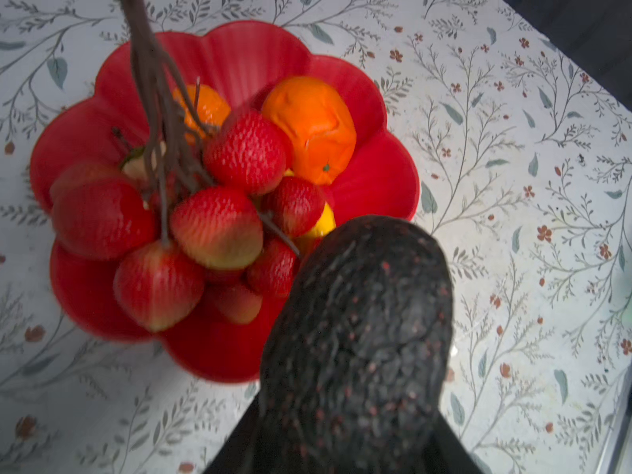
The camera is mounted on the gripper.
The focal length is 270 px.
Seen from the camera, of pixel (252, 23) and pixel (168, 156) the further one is pixel (252, 23).
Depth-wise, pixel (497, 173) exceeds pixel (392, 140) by 6.3 centimetres.
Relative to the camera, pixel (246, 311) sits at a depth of 18.0 centimetres.
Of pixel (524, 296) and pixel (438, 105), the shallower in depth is pixel (524, 296).
